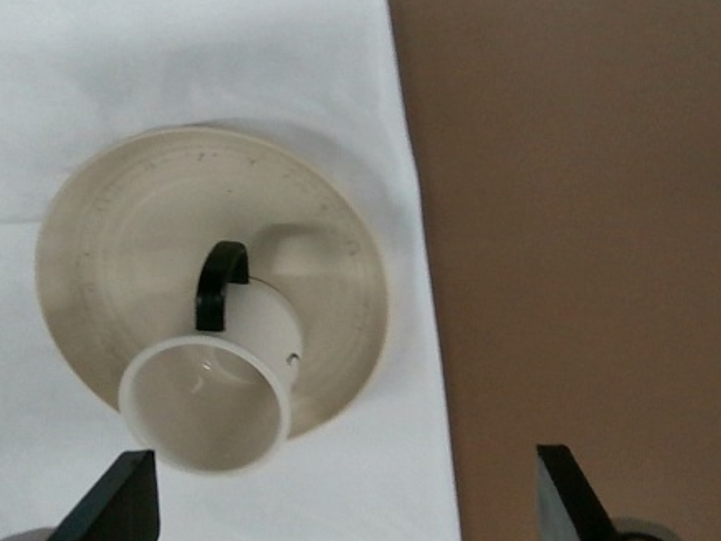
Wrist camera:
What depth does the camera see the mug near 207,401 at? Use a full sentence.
Relative to the camera, the mug near 207,401 sits at a depth of 0.461 m.

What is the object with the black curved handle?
a mug

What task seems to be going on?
placing or picking up a mug on a plate

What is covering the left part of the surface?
a white cloth or sheet

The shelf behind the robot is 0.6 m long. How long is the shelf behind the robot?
0.6 m

